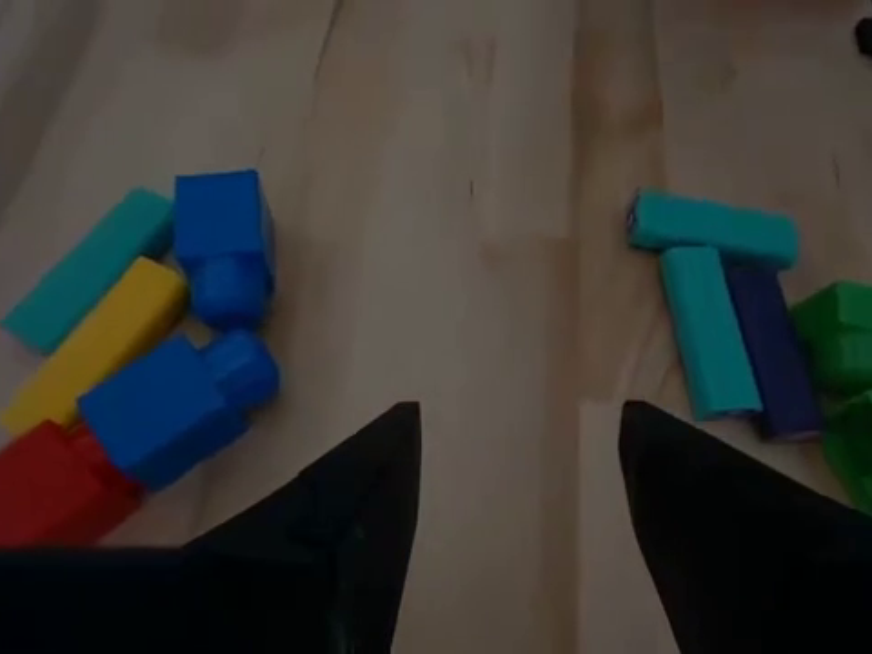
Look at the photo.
Looking at this frame, how far are the fingertips from the green block at x=129, y=235 (cm)? Round it. -> 21 cm
Looking at this frame, how far are the fingertips from the red block at x=44, y=496 (cm)? Round it. -> 16 cm
Looking at this frame, how far are the fingertips from the long yellow block at x=137, y=311 (cm)? Round it. -> 18 cm
